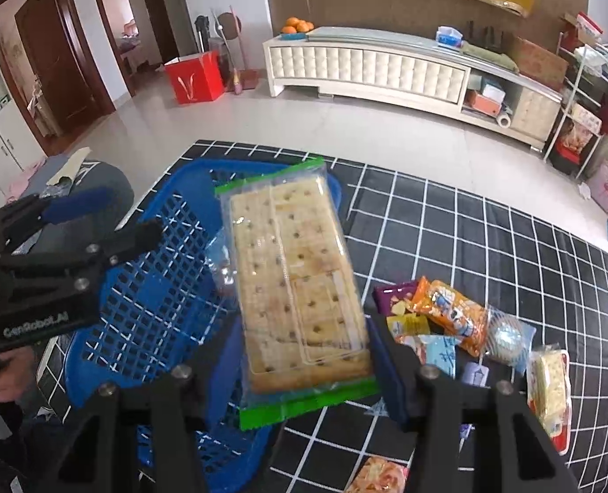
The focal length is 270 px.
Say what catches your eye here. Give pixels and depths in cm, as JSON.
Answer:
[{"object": "black grid-patterned table", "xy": [480, 224], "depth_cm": 33.3}]

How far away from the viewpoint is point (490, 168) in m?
1.02

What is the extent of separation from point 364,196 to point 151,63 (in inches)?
158.34

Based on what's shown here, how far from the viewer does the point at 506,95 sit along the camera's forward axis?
980 millimetres

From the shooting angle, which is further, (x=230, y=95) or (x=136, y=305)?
(x=230, y=95)

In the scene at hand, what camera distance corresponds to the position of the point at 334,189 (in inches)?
8.32

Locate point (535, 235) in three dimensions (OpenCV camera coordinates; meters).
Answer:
(0.366, -0.019, 0.311)

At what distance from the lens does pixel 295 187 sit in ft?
0.46

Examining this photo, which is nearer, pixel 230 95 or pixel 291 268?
pixel 291 268

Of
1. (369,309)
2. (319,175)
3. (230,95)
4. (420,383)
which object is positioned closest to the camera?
(420,383)

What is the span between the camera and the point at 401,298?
27.8 cm

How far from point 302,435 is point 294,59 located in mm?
1630

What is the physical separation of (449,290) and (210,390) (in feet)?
0.94

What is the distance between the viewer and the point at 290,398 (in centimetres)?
9.9

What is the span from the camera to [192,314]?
29.4 centimetres

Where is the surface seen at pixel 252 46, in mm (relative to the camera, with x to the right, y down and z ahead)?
(-369, -1433, 1526)

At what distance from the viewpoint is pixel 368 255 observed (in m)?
0.32

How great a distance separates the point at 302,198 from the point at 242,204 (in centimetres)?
3.2
